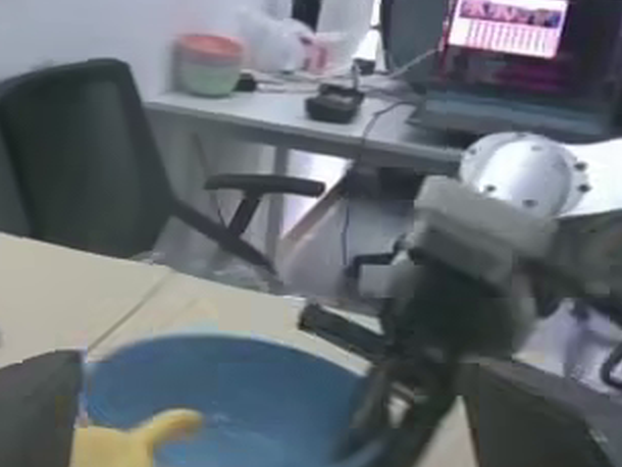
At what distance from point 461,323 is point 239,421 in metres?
0.110

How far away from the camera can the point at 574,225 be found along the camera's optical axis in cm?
35.3

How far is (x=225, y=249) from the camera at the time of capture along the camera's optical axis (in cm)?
146.6

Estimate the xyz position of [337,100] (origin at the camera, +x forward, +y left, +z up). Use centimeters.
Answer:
(157.8, -4.6, 24.5)

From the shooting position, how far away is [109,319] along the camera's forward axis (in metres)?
0.730

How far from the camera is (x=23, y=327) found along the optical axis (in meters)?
0.690

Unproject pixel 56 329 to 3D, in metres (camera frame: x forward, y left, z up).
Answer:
(0.695, 0.226, -0.084)

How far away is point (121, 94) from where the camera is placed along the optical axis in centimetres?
133.0

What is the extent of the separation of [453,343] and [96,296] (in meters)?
0.510

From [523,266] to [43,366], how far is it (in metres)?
0.275

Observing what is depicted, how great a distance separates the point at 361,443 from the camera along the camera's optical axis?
33.1cm

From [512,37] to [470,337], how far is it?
137.0 centimetres

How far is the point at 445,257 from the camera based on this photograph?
0.337 meters

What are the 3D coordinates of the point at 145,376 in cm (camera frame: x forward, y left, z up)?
(36.0, 7.5, -6.5)

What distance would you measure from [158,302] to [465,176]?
480 mm

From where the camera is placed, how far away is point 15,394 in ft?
0.262

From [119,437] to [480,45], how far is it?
1530 millimetres

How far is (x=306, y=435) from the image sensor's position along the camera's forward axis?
14.10 inches
